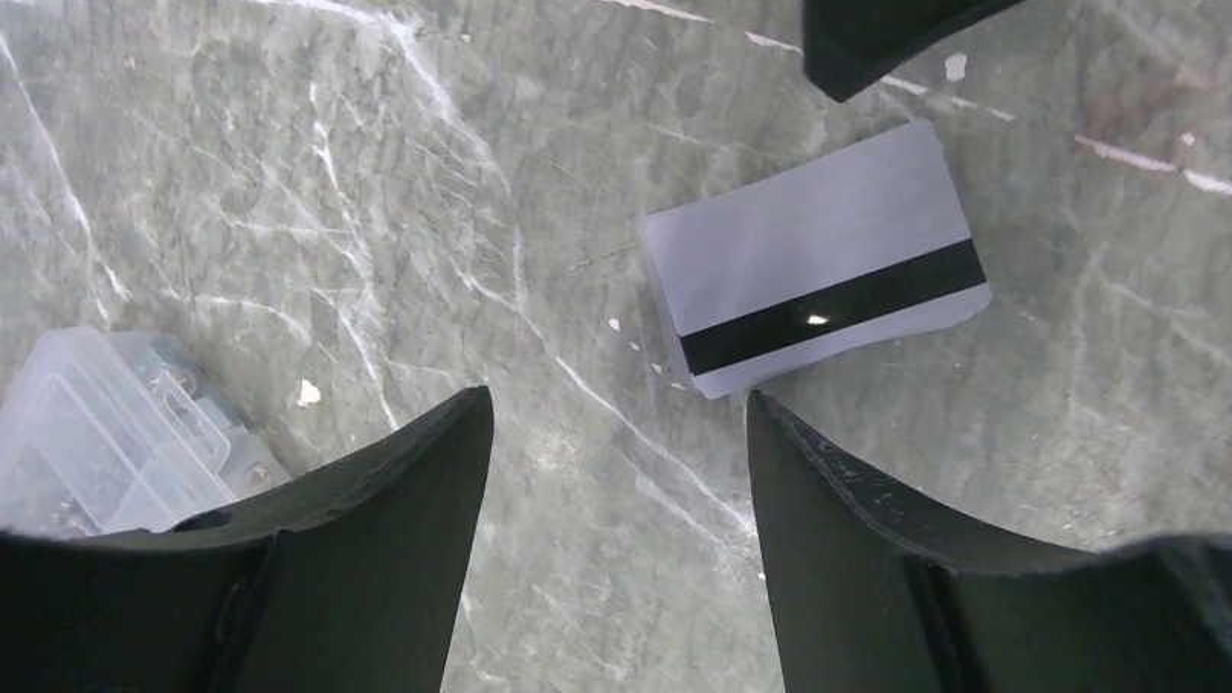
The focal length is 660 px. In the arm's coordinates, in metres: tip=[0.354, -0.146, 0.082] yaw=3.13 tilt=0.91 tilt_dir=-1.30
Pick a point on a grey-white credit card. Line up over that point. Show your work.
Grey-white credit card: pixel (815, 264)
Going straight down, the gripper lands at: (688, 383)
Error right in the picture ≈ 0.038 m
Error up in the picture ≈ 0.035 m
Picture right, in the arm's axes = (cos(yaw), sin(yaw)) = (cos(3.13), sin(3.13)) = (-1.000, 0.012)
Picture up, in the arm's axes = (-sin(yaw), cos(yaw)) = (-0.012, -1.000)
Move = error right × picture right + error up × picture up = 0.038 × (-1.000, 0.012) + 0.035 × (-0.012, -1.000) = (-0.038, -0.035) m
Goal = tip + move = (0.354, -0.146) + (-0.038, -0.035) = (0.316, -0.181) m
Distance to move = √((-0.038)² + (-0.035)²) = 0.052 m
Already lined up (within 0.02 m)? 0.052 ≥ 0.02, so no
